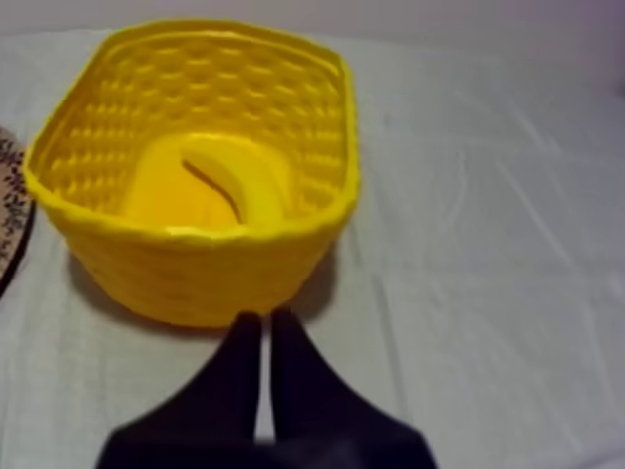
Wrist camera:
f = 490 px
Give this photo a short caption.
Banana in a yellow basket
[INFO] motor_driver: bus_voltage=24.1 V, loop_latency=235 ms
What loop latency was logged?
The logged loop latency was 235 ms.
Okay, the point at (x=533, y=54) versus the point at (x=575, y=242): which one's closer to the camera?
The point at (x=575, y=242)
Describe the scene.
A yellow basket with a woven texture sits on a pale, creased covering, with a banana inside it. Part of a brown, dark-patterned object with a curved edge shows at the left. Dark gripper fingers reach in from the bottom.
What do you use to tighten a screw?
A screwdriver
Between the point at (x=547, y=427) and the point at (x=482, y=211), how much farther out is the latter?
0.132 m
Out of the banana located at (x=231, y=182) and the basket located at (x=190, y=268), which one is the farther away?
The banana
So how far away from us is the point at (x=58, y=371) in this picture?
0.257 m
